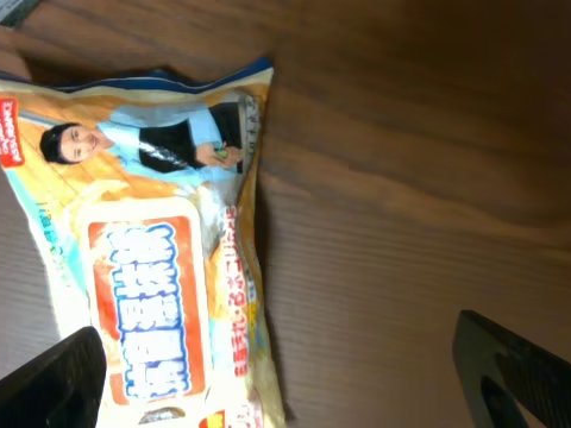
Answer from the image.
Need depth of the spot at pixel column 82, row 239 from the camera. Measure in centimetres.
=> 16.6
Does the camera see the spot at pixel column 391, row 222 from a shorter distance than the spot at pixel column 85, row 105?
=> no
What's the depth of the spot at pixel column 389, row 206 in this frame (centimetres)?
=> 22.1
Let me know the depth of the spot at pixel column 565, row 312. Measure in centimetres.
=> 25.0
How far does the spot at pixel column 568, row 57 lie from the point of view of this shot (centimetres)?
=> 22.0
